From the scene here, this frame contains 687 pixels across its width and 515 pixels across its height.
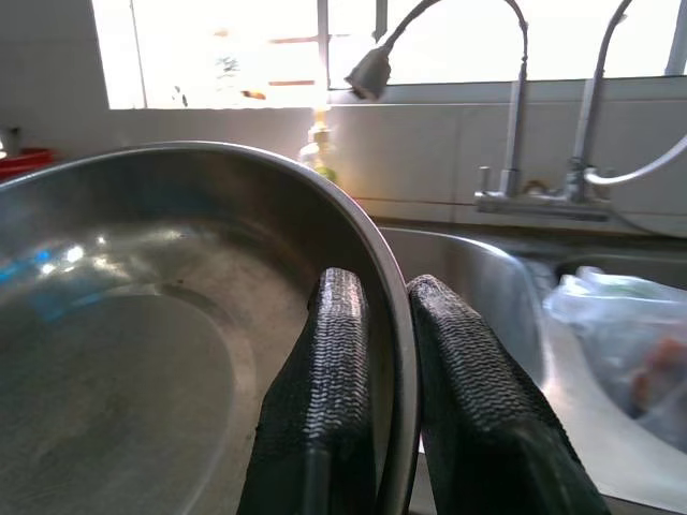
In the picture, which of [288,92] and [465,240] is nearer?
[465,240]

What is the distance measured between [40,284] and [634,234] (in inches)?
27.92

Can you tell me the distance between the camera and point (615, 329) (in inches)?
13.69

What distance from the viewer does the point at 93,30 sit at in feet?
2.82

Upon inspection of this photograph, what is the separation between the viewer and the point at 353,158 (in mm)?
747

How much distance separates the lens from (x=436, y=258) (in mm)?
667

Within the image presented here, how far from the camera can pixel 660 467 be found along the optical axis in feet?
0.76

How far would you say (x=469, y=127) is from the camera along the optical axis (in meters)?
0.67

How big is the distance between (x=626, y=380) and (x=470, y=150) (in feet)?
1.40

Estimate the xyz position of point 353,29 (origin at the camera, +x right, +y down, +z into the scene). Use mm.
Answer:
(17, -390, 761)

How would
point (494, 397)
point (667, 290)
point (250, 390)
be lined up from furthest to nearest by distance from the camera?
point (667, 290), point (250, 390), point (494, 397)

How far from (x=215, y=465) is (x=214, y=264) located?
0.07 meters

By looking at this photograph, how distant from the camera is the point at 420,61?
2.426 ft

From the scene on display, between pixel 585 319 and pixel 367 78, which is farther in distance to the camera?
pixel 367 78

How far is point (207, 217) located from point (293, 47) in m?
0.85

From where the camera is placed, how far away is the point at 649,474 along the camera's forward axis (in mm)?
225

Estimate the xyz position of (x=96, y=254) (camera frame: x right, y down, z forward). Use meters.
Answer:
(-0.102, 0.001, 0.179)

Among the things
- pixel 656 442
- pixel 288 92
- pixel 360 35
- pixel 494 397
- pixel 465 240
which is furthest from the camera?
pixel 288 92

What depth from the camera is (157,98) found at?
96.1cm

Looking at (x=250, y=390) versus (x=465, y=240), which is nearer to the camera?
(x=250, y=390)

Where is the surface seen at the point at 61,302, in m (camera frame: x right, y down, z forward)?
(-0.112, 0.019, 0.172)

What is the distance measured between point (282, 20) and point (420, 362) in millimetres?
967
